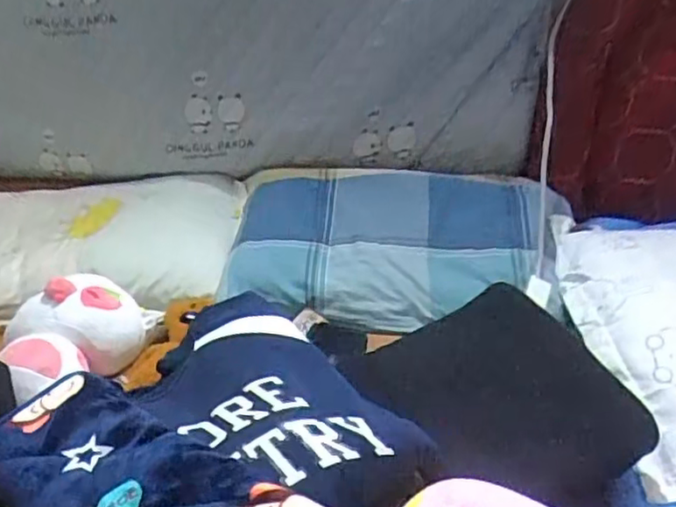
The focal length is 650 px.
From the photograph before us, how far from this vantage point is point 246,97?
1130mm

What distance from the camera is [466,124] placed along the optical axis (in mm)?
1178

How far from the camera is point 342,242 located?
40.03 inches

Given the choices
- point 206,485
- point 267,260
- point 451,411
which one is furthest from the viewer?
point 267,260

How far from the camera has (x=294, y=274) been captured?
3.157ft

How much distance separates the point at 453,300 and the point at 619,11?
554mm

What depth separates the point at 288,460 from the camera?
50.3cm

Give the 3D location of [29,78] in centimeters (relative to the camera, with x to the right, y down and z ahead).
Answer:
(-54.4, -30.9, 111.3)

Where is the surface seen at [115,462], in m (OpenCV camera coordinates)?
(-0.172, 0.161, 0.476)

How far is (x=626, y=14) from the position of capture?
1.11 metres

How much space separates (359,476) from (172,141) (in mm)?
840

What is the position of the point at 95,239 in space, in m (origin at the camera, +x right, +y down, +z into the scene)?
(-0.389, -0.023, 1.008)

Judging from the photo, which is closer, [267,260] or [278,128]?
[267,260]

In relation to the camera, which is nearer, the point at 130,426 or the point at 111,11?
the point at 130,426

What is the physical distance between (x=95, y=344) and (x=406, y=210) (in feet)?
1.72

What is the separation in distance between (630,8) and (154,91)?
0.79 metres

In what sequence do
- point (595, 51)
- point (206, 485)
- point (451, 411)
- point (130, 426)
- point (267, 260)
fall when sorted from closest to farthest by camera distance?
point (206, 485)
point (130, 426)
point (451, 411)
point (267, 260)
point (595, 51)

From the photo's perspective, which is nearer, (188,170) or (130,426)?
(130,426)

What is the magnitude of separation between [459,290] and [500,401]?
0.25 m

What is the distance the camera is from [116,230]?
3.401 feet

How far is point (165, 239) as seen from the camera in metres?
1.07

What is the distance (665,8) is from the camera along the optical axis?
1.14 metres

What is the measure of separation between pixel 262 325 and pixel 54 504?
0.27 meters
